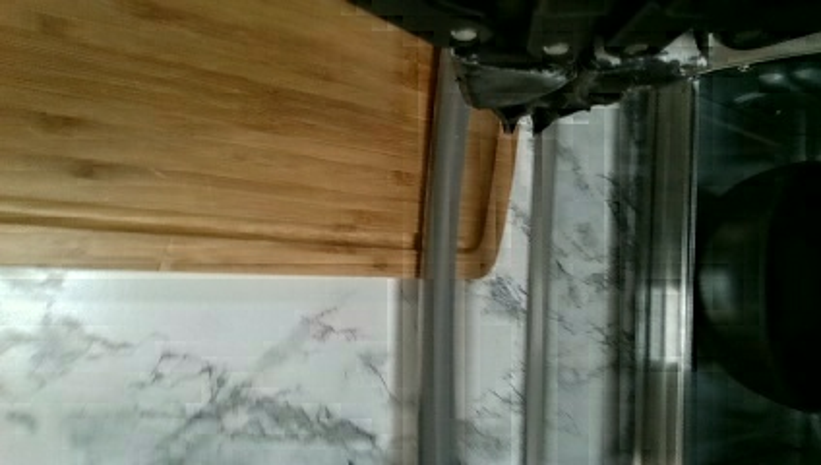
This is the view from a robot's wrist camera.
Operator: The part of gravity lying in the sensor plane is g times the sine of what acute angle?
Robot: approximately 35°
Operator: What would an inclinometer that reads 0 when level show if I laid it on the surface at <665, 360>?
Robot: approximately 70°
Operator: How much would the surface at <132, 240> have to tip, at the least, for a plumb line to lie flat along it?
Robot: approximately 83°
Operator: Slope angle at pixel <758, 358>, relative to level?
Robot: approximately 74°
